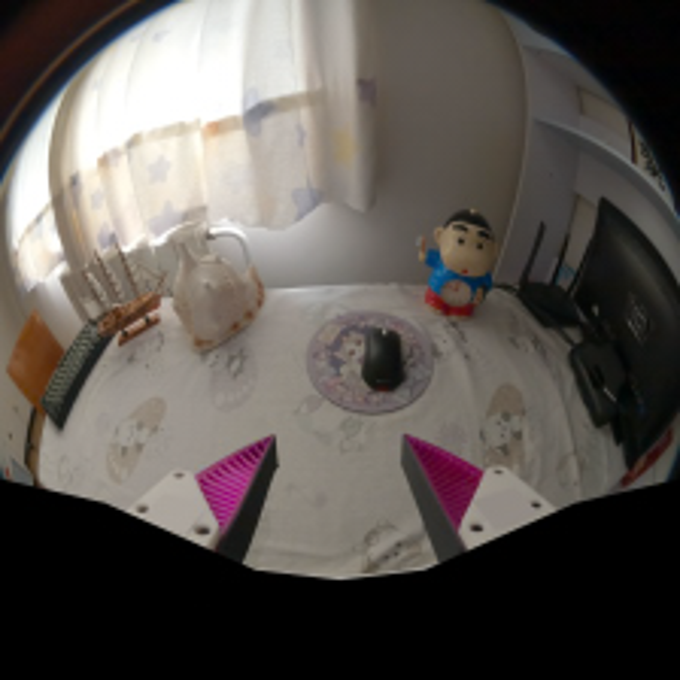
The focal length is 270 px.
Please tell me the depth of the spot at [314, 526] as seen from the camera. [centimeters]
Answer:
27.8cm
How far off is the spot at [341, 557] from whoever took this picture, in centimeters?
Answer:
24.9cm
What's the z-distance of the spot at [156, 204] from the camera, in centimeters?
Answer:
53.5cm
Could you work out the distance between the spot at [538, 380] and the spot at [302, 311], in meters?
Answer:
0.519m
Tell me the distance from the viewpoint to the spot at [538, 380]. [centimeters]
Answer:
42.2cm
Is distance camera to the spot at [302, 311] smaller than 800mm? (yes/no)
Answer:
yes
